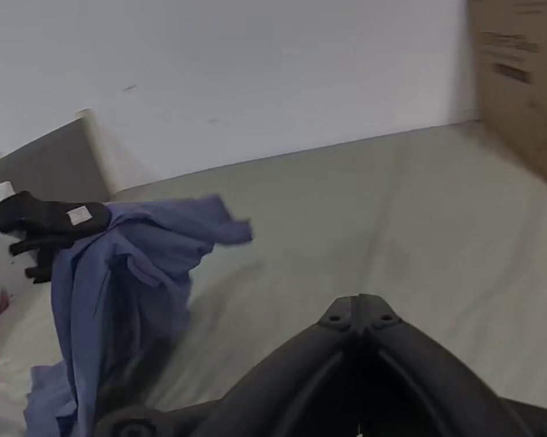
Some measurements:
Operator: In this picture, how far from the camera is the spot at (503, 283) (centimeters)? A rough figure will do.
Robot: I'd say 38 centimeters.
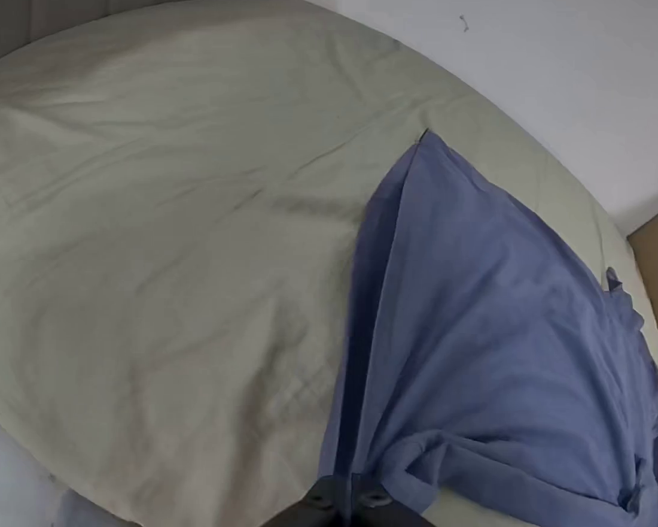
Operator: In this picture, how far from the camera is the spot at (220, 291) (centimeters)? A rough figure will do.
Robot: I'd say 22 centimeters.
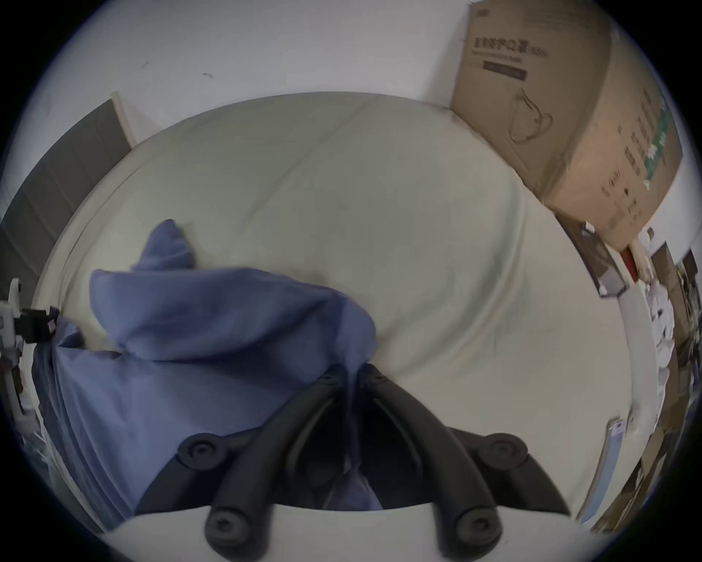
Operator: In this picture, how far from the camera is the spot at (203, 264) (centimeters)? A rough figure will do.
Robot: I'd say 14 centimeters.
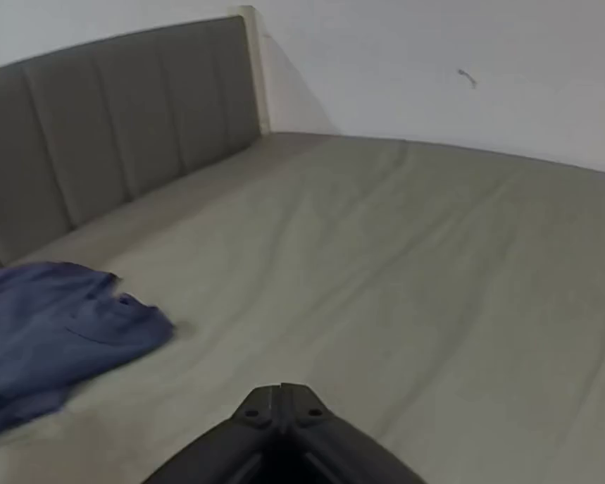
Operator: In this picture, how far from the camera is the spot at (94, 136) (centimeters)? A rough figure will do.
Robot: I'd say 72 centimeters.
